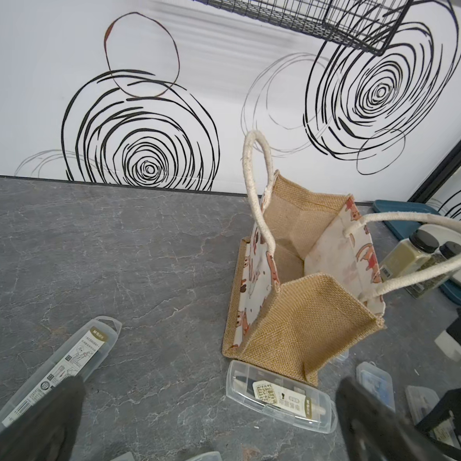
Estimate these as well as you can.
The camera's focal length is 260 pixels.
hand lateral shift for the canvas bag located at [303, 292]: Right by 4 inches.
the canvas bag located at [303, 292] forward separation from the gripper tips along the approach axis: 7 inches.
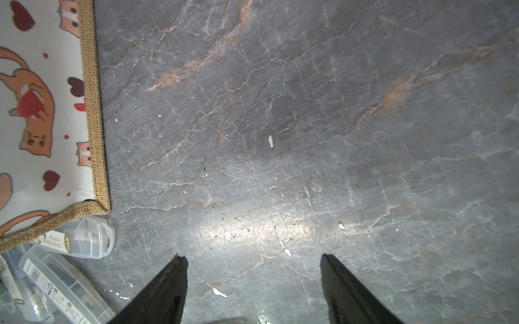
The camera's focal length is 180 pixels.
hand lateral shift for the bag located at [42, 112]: Left by 6 inches.
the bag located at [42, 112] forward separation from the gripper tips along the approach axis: 3 inches.
